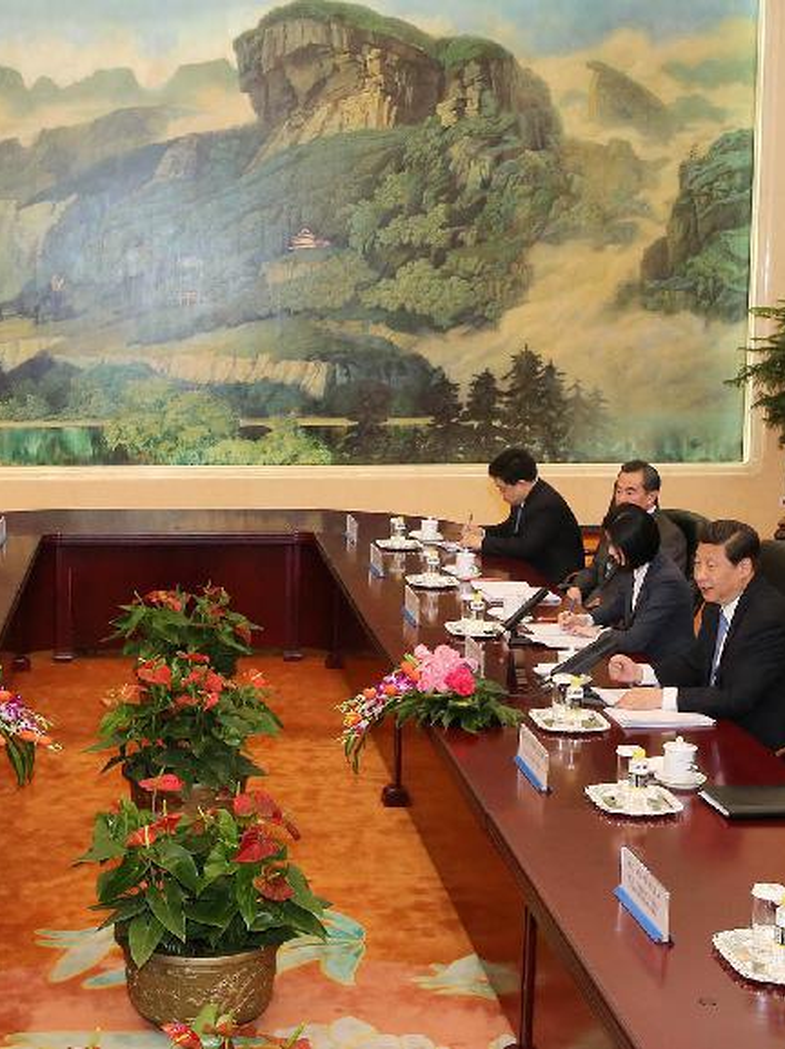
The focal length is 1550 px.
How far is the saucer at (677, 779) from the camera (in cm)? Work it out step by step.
Edges: (656, 780), (706, 779)
Actual size ≈ 10.5 cm
Size in the image = √((706 − 656)² + (780 − 779)²) = 50 px
Distance = focal length × actual size ÷ size in the image = 1550 × 10.5 ÷ 50 = 325.5 cm
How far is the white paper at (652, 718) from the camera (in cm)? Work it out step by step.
Edges: (608, 718), (715, 723)
Actual size ≈ 26.6 cm
Size in the image = √((715 − 608)² + (723 − 718)²) = 107 px
Distance = focal length × actual size ÷ size in the image = 1550 × 26.6 ÷ 107 = 385.3 cm
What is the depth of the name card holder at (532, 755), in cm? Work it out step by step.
Edges: (519, 725), (545, 792)
Actual size ≈ 15.7 cm
Size in the image = √((545 − 519)² + (792 − 725)²) = 72 px
Distance = focal length × actual size ÷ size in the image = 1550 × 15.7 ÷ 72 = 338.0 cm
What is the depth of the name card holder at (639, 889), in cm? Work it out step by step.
Edges: (622, 846), (667, 943)
Actual size ≈ 17.9 cm
Size in the image = √((667 − 622)² + (943 − 846)²) = 107 px
Distance = focal length × actual size ÷ size in the image = 1550 × 17.9 ÷ 107 = 259.3 cm
